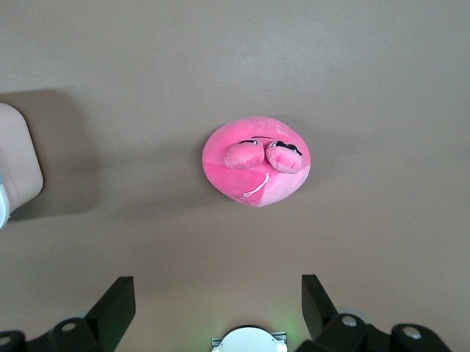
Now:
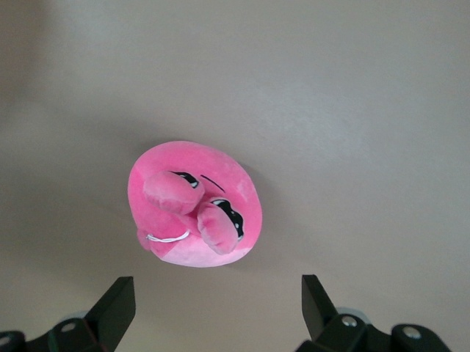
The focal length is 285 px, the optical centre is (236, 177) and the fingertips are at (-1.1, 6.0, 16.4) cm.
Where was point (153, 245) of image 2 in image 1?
[250, 199]
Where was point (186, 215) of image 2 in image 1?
[261, 163]
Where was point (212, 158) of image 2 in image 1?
[250, 123]
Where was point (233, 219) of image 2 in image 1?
[290, 148]
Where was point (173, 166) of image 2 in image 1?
[231, 143]
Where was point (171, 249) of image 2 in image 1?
[263, 193]
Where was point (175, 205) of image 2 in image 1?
[254, 159]
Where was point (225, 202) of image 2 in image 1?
[278, 141]
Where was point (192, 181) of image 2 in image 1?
[252, 141]
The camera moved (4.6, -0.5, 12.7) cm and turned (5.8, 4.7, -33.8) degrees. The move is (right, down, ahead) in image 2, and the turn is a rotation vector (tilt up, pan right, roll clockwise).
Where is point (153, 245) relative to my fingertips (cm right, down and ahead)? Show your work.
Match in image 1: (250, 199)
Lens distortion: small
Without the rotation = (250, 199) rotated by (-5.8, -4.7, 33.8) degrees = (205, 224)
Parallax in x = 205 - 153 = 52 px
Pixels from centre = 205 - 236 = -31 px
Depth = (focal length * move right - pixels from centre * move ahead) / parallax = (285 * 4.6 - (-31) * 12.7) / 52 = (1311 - (-393.7)) / 52 = 1704.7 / 52 = 32.8 cm
Right of the camera = (x - centre x) * depth / focal length = (153 - 236) * 32.8 / 285 = -9.6 cm
Down from the camera = (y - centre y) * depth / focal length = (245 - 177) * 32.8 / 285 = 7.8 cm
From the fingertips = (right, down, depth) - fingertips = (-9.6, 7.8, 32.8) - (-1.1, 6.0, 16.4) = (-8.5, 1.8, 16.4) cm
Between the fingers? no
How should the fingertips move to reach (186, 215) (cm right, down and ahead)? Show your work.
Match in image 1: (261, 163)
Lens distortion: small
Without the rotation = (261, 163) rotated by (-5.8, -4.7, 33.8) degrees = (234, 200)
Parallax in x = 234 - 186 = 48 px
Pixels from centre = 234 - 236 = -2 px
Depth = (focal length * move right - pixels from centre * move ahead) / parallax = (285 * 4.6 - (-2) * 12.7) / 48 = (1311 - (-25.4)) / 48 = 1336.4 / 48 = 27.8 cm
Right of the camera = (x - centre x) * depth / focal length = (186 - 236) * 27.8 / 285 = -4.9 cm
Down from the camera = (y - centre y) * depth / focal length = (215 - 177) * 27.8 / 285 = 3.7 cm
From the fingertips = (right, down, depth) - fingertips = (-4.9, 3.7, 27.8) - (-1.1, 6.0, 16.4) = (-3.8, -2.3, 11.4) cm
Between the fingers? no
